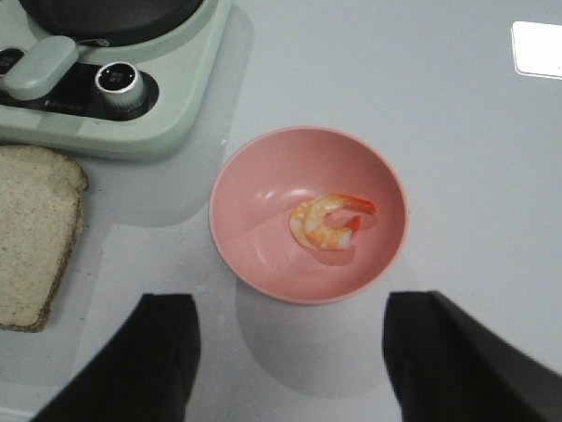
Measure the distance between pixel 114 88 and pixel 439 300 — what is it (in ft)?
0.968

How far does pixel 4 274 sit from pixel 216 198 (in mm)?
152

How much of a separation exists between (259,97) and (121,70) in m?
0.132

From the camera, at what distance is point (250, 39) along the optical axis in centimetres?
46.1

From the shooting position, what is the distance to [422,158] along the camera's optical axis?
396 mm

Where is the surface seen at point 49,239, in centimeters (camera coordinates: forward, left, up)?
(32.5, 16.3, -2.0)

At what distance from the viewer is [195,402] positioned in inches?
12.17

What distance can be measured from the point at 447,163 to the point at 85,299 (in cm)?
31.0

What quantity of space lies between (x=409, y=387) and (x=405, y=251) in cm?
27.2

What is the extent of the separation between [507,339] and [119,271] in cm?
28.8

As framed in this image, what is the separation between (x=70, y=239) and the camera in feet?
1.080

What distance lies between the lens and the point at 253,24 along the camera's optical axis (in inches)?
18.51

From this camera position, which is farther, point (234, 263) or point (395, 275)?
point (395, 275)

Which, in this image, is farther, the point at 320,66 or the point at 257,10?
the point at 257,10

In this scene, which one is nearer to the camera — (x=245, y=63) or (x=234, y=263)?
(x=234, y=263)

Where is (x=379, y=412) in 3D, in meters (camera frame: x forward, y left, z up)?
(0.306, -0.065, -0.133)

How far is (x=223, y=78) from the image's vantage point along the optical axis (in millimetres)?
437

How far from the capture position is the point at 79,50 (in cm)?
37.3

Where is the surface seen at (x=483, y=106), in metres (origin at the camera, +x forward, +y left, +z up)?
(0.421, -0.186, 0.096)

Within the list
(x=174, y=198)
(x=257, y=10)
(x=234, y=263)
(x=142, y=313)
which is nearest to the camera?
(x=142, y=313)

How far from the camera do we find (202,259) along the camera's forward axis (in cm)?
35.5

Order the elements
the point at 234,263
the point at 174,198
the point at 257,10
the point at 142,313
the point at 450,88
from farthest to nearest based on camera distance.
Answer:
1. the point at 257,10
2. the point at 450,88
3. the point at 174,198
4. the point at 234,263
5. the point at 142,313

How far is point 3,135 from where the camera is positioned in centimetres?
35.3
